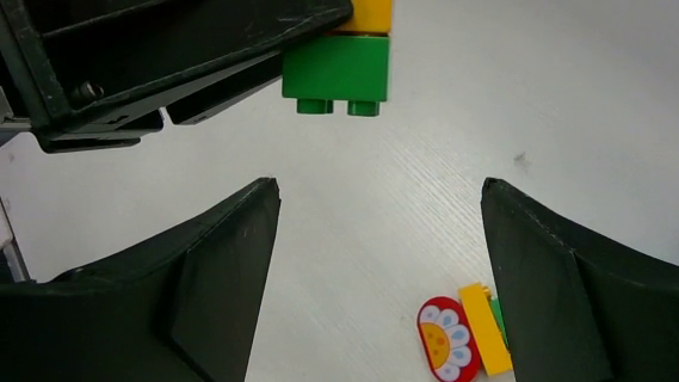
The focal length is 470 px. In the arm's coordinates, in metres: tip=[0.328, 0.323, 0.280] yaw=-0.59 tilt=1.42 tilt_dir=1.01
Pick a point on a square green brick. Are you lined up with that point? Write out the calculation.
Square green brick: pixel (338, 67)
Where the gripper would land if it went straight down: (442, 322)
Offset right in the image ≈ -0.007 m
Offset up in the image ≈ 0.027 m
Image right, in the arm's axes = (cos(yaw), sin(yaw)) = (cos(-0.59), sin(-0.59)) = (0.831, -0.556)
Image up, in the arm's axes = (-sin(yaw), cos(yaw)) = (0.556, 0.831)
Move = offset right * image right + offset up * image up = -0.007 * (0.831, -0.556) + 0.027 * (0.556, 0.831) = (0.009, 0.026) m
New position = tip + move = (0.328, 0.323) + (0.009, 0.026) = (0.337, 0.349) m
Length of the move = sqrt(0.009^2 + 0.026^2) = 0.028 m
Lined up (within 0.02 m)? 0.028 >= 0.02, so no
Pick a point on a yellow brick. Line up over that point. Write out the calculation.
Yellow brick: pixel (497, 362)
Where the gripper would land if it went straight down: (442, 322)
Offset right in the image ≈ 0.036 m
Offset up in the image ≈ -0.027 m
Image right, in the arm's axes = (cos(yaw), sin(yaw)) = (cos(-0.59), sin(-0.59)) = (0.831, -0.556)
Image up, in the arm's axes = (-sin(yaw), cos(yaw)) = (0.556, 0.831)
Move = offset right * image right + offset up * image up = 0.036 * (0.831, -0.556) + (-0.027) * (0.556, 0.831) = (0.015, -0.042) m
New position = tip + move = (0.328, 0.323) + (0.015, -0.042) = (0.343, 0.281) m
Length of the move = sqrt(0.015^2 + (-0.042)^2) = 0.045 m
Lined up before the move (within 0.02 m)? 0.045 >= 0.02, so no
